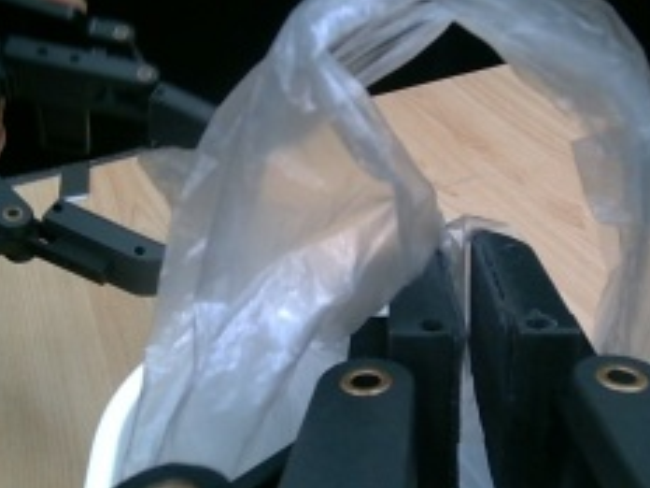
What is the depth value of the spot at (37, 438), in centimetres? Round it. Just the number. 34
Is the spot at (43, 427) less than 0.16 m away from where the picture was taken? No.
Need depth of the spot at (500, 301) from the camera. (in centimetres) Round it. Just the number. 8
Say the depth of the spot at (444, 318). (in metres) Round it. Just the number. 0.08
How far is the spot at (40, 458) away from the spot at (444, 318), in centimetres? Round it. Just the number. 31
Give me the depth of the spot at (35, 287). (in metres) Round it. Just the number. 0.42
